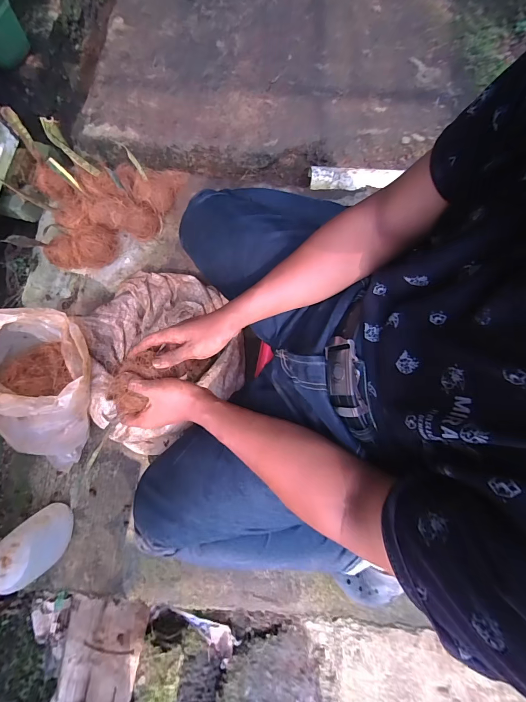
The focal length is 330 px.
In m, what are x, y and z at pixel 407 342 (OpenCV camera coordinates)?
(0.147, -0.018, 0.357)

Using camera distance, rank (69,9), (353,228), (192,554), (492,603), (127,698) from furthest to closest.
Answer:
(69,9) → (127,698) → (192,554) → (353,228) → (492,603)

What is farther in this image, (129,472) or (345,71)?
(345,71)

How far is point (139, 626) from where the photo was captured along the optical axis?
0.76 metres

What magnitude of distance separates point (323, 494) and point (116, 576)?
0.57 metres

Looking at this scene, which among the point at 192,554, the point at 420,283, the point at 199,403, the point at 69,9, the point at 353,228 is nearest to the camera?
the point at 420,283

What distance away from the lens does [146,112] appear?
0.87 meters

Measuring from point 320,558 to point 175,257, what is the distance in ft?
2.23

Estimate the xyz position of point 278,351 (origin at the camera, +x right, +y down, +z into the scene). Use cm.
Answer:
(2.0, -1.2, 51.0)

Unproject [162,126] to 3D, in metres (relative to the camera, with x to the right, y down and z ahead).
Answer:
(-0.307, -0.691, 0.864)

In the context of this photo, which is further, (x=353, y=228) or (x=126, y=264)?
(x=126, y=264)

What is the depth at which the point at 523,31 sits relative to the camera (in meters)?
0.96

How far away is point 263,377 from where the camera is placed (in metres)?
0.55

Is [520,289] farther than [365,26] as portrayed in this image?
No

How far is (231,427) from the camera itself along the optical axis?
0.46 meters

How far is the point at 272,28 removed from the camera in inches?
37.77

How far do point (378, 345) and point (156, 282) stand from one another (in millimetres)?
536

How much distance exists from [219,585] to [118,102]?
1.28 meters

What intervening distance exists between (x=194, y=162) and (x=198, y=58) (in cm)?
36.5

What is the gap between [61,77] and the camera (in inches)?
37.45

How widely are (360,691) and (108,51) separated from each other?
172.7 cm

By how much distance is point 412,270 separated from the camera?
374 mm

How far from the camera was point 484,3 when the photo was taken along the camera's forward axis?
3.210 ft
